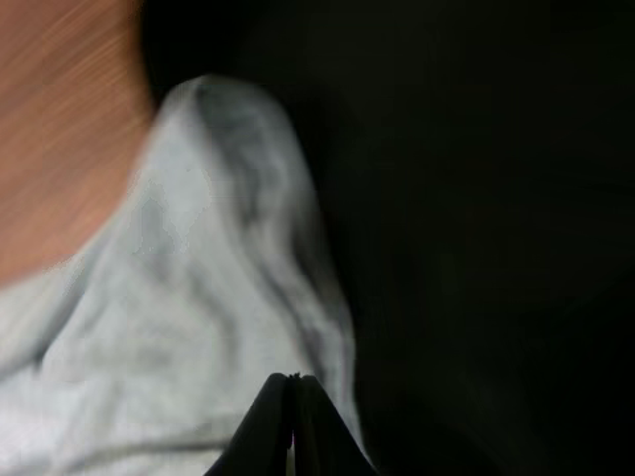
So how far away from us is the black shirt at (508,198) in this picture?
12.4 cm.
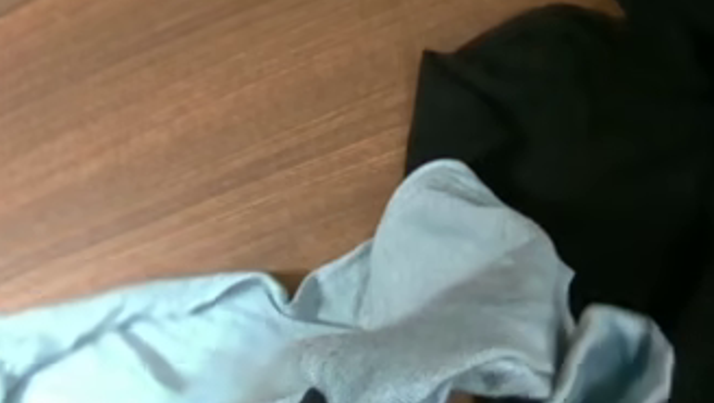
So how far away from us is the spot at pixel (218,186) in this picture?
45.8 cm.
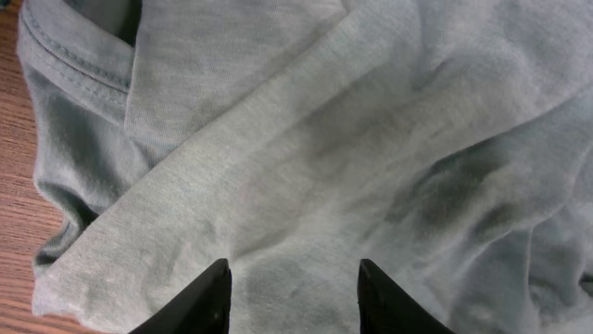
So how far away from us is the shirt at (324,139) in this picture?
12.5 cm.
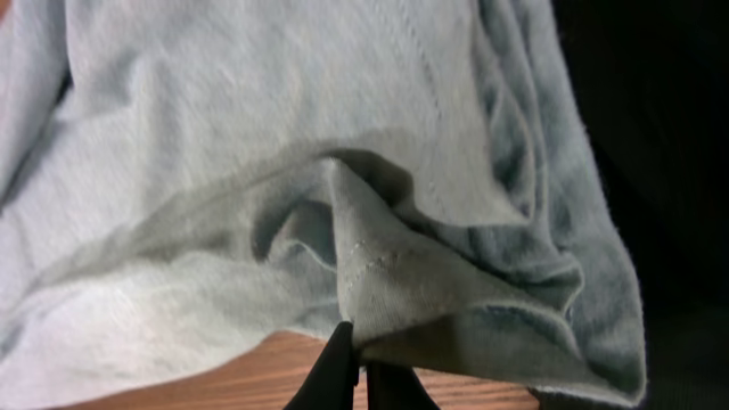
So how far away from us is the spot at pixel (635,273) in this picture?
9.0 cm.
